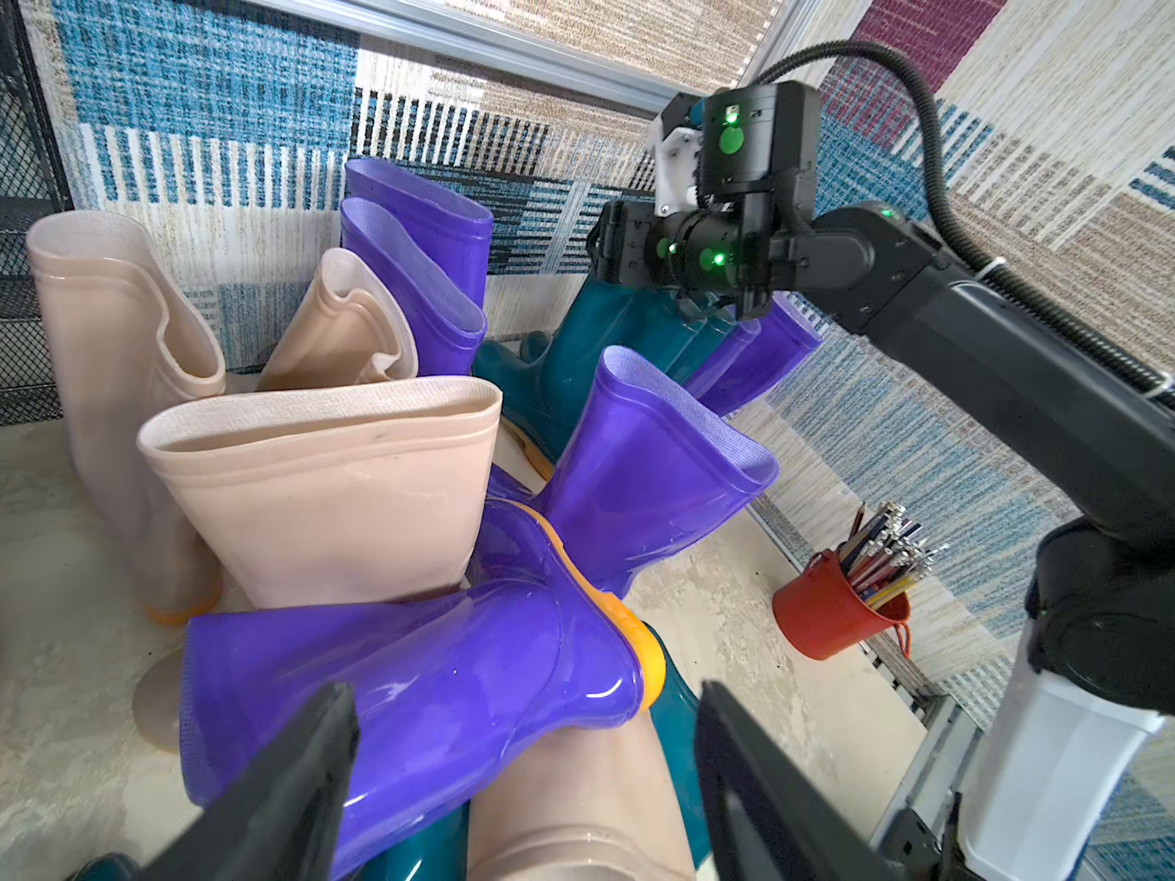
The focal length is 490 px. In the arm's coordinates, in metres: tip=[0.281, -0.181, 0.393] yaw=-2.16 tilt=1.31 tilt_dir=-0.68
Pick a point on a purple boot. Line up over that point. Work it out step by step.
Purple boot: pixel (418, 688)
Going straight down, the gripper lands: below the image
Gap right in the image ≈ -0.003 m
Gap up in the image ≈ 0.057 m
Image right, in the arm's axes = (cos(yaw), sin(yaw)) = (cos(-2.16), sin(-2.16)) = (-0.556, -0.831)
Image up, in the arm's axes = (-sin(yaw), cos(yaw)) = (0.831, -0.556)
Move = gap right × image right + gap up × image up = -0.003 × (-0.556, -0.831) + 0.057 × (0.831, -0.556) = (0.049, -0.029) m
Target = tip + move = (0.281, -0.181) + (0.049, -0.029) = (0.330, -0.210) m
Length of the move = √(0.049² + (-0.029)²) = 0.057 m
Lined up before moving (within 0.02 m)? 0.057 ≥ 0.02, so no
